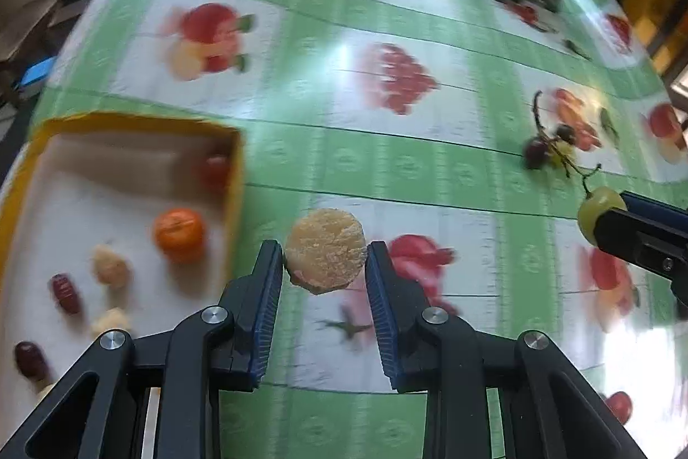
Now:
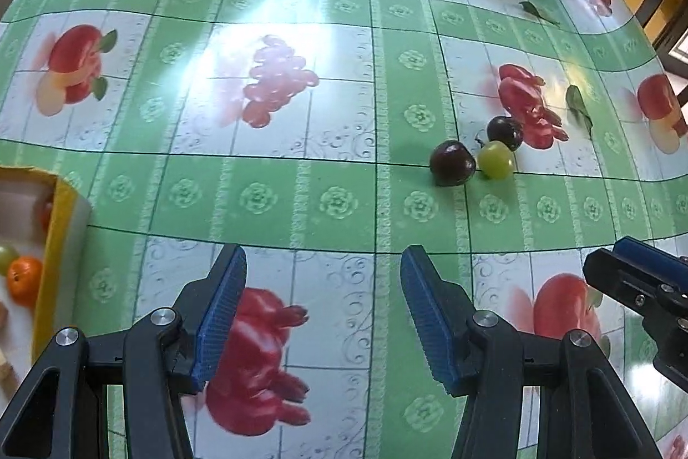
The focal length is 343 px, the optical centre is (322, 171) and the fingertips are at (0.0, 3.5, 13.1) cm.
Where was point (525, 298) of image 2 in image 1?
[585, 252]
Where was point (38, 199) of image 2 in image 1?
[184, 155]
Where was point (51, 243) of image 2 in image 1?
[239, 191]
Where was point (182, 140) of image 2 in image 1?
[336, 118]
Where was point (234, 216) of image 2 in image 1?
[393, 180]
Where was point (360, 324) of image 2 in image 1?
[490, 262]
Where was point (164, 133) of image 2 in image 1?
[317, 110]
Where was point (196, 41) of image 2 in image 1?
[328, 38]
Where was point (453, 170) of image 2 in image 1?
[538, 158]
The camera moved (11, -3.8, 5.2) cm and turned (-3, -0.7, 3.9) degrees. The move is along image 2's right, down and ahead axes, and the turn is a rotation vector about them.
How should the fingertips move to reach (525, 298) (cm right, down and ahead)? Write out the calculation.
Match in image 1: (585, 252)
Lens distortion: significant, but it mostly cancels in the depth
With the camera's turn undone = (585, 252) rotated by (3, 0.7, -3.9) degrees = (593, 216)
Disparity in y = 216 - 298 = -82 px
Pixels from centre = 216 - 171 = 45 px
Depth = (focal length * move down - pixels from centre * move ahead) / disparity = (343 * (-3.8) - 45 * 5.2) / (-82) = (-1303.4 - 234) / (-82) = -1537.4 / (-82) = 18.7 cm
Right of the camera: about 13.5 cm
Down from the camera: about 8.5 cm
Offset = (right, down, depth) - fingertips = (13.5, 8.5, 18.7) - (0.0, 3.5, 13.1) = (13.5, 5.0, 5.6) cm
Between the fingers? no
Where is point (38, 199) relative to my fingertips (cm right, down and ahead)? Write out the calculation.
Match in image 1: (184, 155)
Lens distortion: too large to triangulate
Estimated depth: about 19.4 cm
Right of the camera: about -21.6 cm
Down from the camera: about 2.2 cm
Offset = (right, down, depth) - fingertips = (-21.6, 2.2, 19.4) - (0.0, 3.5, 13.1) = (-21.6, -1.3, 6.3) cm
Between the fingers? no
